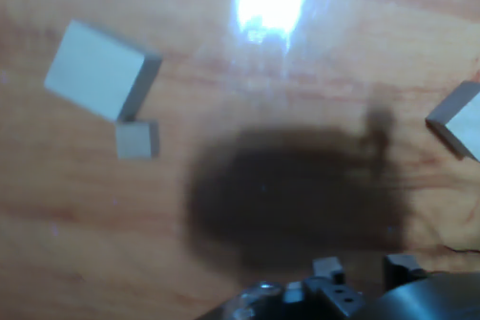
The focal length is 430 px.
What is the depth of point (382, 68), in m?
0.400
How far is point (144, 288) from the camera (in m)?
0.443
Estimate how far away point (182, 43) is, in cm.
38.7
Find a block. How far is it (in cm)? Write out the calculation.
Position in the image: (104, 70)
Edge pixels: (86, 108), (118, 37)
Size in pixels = sqrt((118 - 86)**2 + (108 - 37)**2) = 78 px
True size ~ 6.0 cm
Distance from the camera = focal length * true size / size in pixels = 430 * 6.0 / 78 = 33.1 cm
